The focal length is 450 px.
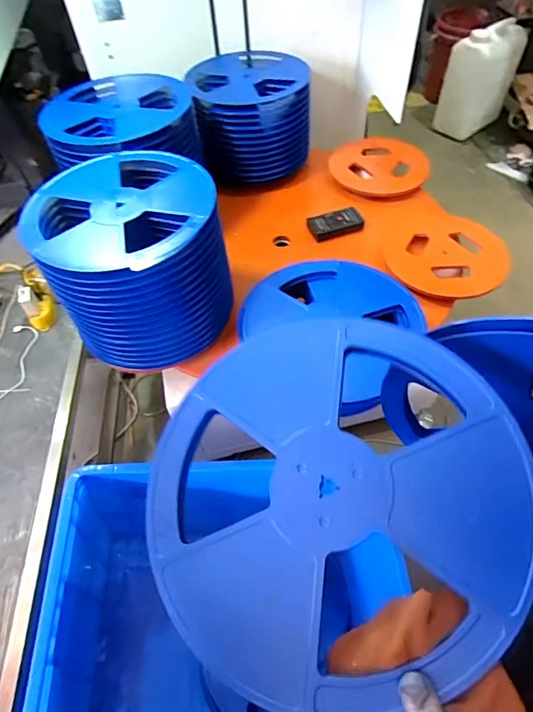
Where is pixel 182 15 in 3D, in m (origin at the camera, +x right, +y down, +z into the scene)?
(-0.236, -0.959, 1.275)

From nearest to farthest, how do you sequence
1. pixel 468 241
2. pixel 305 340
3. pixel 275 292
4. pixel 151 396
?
pixel 305 340
pixel 275 292
pixel 468 241
pixel 151 396

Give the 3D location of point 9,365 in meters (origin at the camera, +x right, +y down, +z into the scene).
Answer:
(-0.574, 0.020, 1.003)

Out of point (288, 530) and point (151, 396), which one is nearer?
point (288, 530)

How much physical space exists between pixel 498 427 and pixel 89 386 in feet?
4.491

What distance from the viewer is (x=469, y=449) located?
14.59 inches

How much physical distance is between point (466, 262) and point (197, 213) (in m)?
0.622

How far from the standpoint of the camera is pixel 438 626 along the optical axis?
325 millimetres

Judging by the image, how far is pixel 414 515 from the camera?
359mm

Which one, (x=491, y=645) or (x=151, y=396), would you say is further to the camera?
(x=151, y=396)

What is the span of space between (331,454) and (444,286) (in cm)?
72.9

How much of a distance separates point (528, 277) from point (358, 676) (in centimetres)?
185.4

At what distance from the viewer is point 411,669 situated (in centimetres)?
31.9

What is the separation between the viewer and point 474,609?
32.5 centimetres

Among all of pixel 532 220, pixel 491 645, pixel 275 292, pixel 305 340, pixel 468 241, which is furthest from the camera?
pixel 532 220

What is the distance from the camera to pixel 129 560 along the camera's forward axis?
1.076 m

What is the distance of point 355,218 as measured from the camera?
112.2 cm

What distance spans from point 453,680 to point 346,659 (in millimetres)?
74

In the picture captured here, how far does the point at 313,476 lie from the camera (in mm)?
383

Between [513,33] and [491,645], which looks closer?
[491,645]

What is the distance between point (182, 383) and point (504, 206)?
170.7 centimetres

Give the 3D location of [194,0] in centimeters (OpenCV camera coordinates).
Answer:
(-19.8, -97.6, 124.6)

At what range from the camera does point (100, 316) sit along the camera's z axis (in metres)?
0.779
